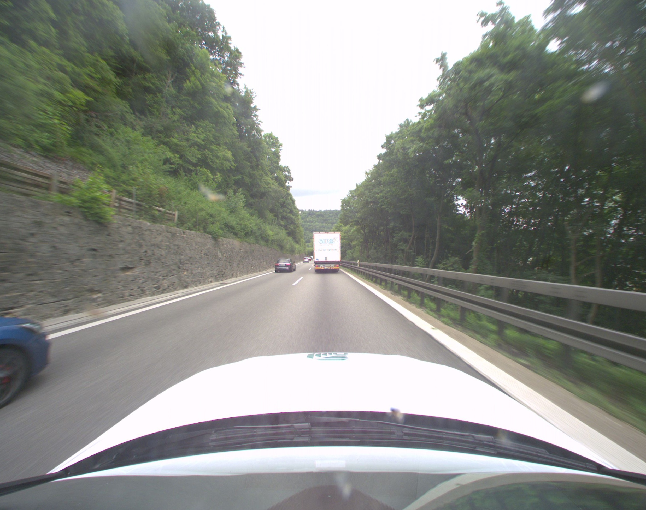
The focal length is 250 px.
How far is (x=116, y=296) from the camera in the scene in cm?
817

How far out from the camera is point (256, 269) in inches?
1008

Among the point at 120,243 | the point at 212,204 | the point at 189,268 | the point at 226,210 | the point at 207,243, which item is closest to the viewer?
the point at 120,243

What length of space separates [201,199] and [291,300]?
45.1ft

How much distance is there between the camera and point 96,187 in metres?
8.19

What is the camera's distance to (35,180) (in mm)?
7427

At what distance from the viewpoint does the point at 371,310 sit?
7.05 metres

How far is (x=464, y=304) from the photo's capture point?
5.41 m

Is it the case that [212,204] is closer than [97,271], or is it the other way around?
[97,271]

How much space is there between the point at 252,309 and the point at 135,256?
5.53 meters

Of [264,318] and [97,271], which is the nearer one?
[264,318]

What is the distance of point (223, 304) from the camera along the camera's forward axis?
841 cm

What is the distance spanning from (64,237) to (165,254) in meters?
4.35

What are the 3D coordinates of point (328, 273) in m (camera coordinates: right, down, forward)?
(0.52, 1.72, 23.56)

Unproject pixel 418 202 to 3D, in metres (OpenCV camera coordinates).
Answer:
(8.67, -4.75, 23.02)

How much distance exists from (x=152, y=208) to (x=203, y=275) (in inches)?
168

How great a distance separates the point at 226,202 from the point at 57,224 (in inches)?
730

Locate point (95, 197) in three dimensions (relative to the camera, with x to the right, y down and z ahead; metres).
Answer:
(-7.18, -1.80, 8.05)

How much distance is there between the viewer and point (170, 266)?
37.7ft

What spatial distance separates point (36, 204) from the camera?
6572mm

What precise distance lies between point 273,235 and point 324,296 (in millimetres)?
30323

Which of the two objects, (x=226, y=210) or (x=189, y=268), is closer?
(x=189, y=268)

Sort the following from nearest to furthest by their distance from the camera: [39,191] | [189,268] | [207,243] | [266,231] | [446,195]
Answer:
[39,191] < [189,268] < [207,243] < [446,195] < [266,231]
